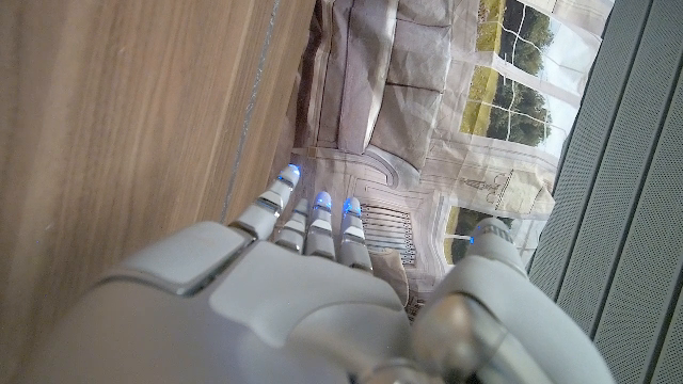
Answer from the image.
Question: Of the surface at (630, 278) and the surface at (216, 80), which lies nearer to the camera? Format: JSON
Answer: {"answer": "surface at (216, 80)"}

Question: how far away is the surface at (216, 181) from the surface at (131, 15)
(in cm) Format: JSON
Answer: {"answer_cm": 20.7}

Question: What's the z-distance of the surface at (216, 181) from the camera (cm)? Format: JSON
Answer: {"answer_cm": 33.0}

Question: what is distance of the surface at (568, 174) to the camera
(in cm) Format: JSON
Answer: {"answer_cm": 129.5}

Question: Which has the larger distance to the camera, the surface at (131, 15) or the surface at (153, 228)? Format: JSON
Answer: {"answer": "surface at (153, 228)"}

Question: how far apart the surface at (153, 228) and the surface at (630, 278)
(in cm) Format: JSON
Answer: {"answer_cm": 168.1}

